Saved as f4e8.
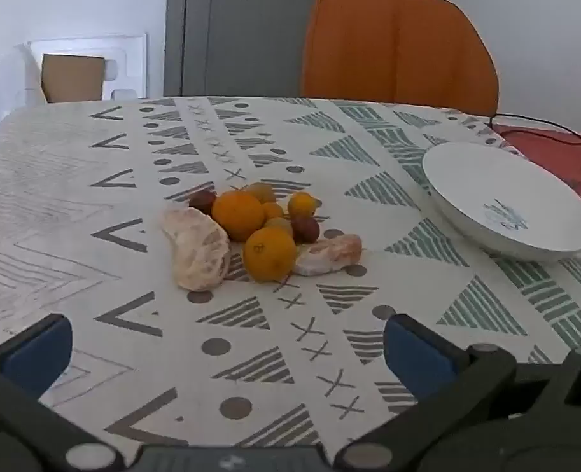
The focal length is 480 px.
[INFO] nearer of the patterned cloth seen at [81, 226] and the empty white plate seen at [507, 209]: patterned cloth
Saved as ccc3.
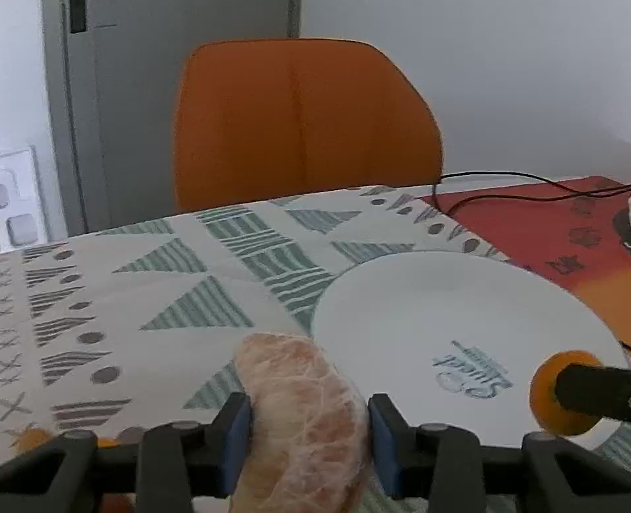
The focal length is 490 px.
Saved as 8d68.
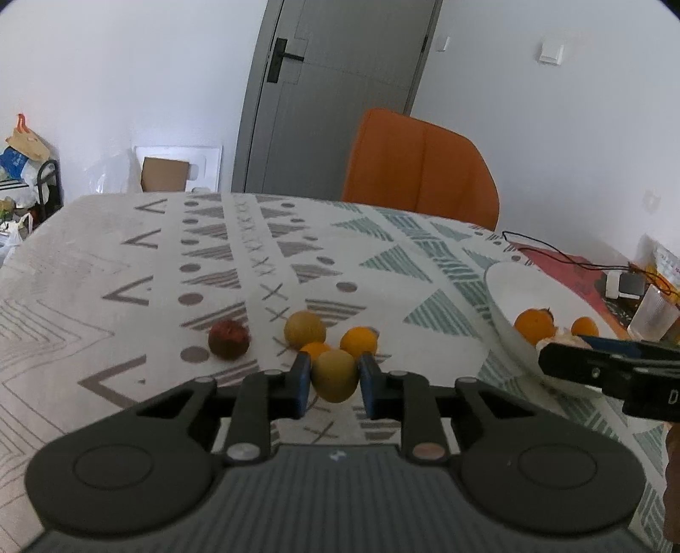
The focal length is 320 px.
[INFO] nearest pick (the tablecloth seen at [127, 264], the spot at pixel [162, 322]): spot at pixel [162, 322]
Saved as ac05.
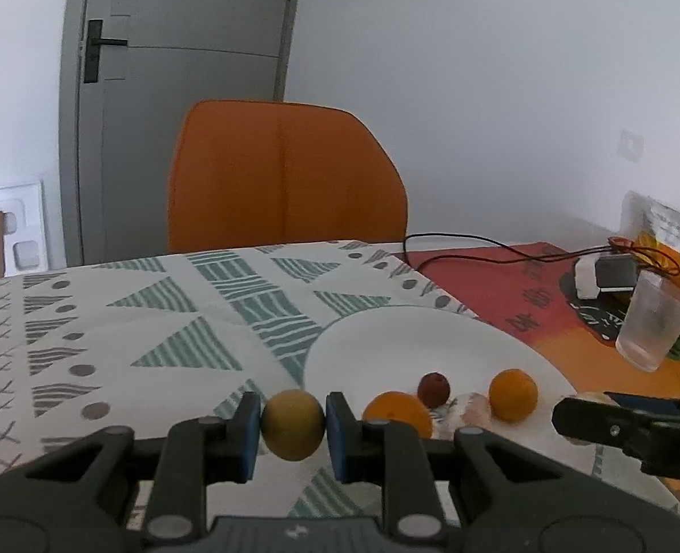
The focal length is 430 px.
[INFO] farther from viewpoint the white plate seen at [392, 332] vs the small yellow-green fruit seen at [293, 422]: white plate
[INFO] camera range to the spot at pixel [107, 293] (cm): 34.4
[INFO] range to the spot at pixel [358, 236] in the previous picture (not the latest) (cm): 36.5
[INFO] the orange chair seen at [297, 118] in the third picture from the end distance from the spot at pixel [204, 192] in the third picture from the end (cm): 22.8
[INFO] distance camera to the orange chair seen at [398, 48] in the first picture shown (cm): 94.4
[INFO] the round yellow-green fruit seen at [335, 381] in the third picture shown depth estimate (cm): 12.6
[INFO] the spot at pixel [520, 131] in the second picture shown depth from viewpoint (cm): 96.2
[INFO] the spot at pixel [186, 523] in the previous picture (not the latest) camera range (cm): 3.6
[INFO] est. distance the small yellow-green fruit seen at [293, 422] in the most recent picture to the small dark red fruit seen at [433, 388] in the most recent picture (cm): 18.4
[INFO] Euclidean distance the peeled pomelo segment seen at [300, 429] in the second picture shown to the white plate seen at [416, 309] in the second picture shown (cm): 23.3
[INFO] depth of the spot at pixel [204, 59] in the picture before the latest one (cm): 109.8
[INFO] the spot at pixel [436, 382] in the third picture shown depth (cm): 20.9
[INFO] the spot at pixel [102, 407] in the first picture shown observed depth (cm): 23.9
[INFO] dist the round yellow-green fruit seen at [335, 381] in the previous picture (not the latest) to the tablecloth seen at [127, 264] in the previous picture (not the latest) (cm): 21.4
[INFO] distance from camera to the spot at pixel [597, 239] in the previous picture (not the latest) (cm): 69.3
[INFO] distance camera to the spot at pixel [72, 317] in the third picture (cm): 16.5
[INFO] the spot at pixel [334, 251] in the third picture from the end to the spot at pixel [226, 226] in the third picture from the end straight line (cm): 11.2
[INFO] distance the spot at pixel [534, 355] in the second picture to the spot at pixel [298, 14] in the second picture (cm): 163.6
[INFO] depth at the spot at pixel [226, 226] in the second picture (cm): 47.2
